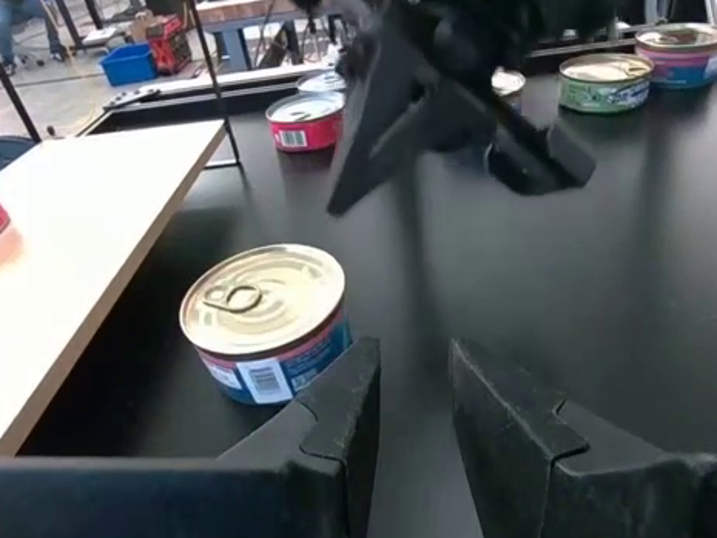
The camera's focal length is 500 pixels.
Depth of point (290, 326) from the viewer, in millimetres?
229

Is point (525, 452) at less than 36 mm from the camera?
No

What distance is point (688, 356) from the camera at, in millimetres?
235

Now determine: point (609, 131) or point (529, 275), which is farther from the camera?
point (609, 131)

